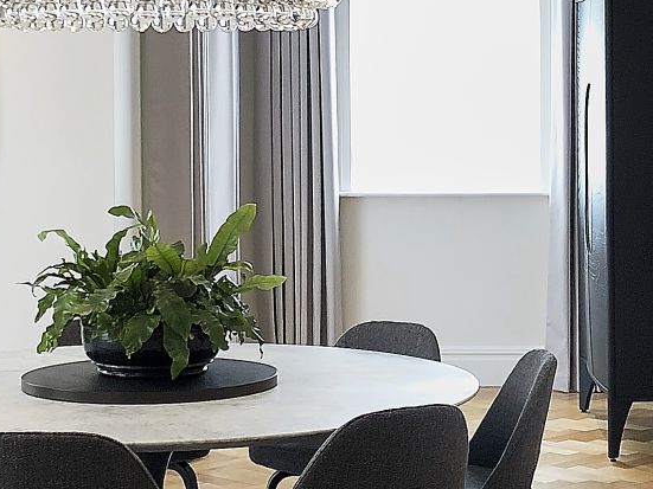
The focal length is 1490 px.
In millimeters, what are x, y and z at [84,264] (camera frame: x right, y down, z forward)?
(-557, 47, 3454)

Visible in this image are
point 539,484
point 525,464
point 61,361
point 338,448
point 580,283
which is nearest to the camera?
point 338,448

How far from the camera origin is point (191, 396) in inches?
130

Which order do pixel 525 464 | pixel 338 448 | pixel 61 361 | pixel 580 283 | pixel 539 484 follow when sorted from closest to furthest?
pixel 338 448
pixel 525 464
pixel 61 361
pixel 539 484
pixel 580 283

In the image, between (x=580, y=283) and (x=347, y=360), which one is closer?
(x=347, y=360)

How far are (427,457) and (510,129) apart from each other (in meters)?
4.90

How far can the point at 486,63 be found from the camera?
7570 mm

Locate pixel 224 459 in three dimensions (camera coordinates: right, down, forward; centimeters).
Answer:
(-41, 86, 594)

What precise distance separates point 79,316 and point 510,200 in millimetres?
4371

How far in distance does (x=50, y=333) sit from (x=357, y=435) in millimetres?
986

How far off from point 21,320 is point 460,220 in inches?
105

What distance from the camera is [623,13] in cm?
578

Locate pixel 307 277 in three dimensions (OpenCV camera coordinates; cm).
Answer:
(-9, 17, 743)

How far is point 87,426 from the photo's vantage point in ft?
9.90

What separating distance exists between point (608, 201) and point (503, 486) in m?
2.66

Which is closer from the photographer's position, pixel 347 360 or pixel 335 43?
pixel 347 360

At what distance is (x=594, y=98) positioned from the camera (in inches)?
239

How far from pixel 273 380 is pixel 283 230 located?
3948 millimetres

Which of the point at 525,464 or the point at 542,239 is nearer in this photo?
the point at 525,464

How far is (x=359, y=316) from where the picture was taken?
7552 millimetres

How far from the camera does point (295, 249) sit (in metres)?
7.43

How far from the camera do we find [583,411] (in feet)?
22.6

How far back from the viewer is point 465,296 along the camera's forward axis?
7526 mm
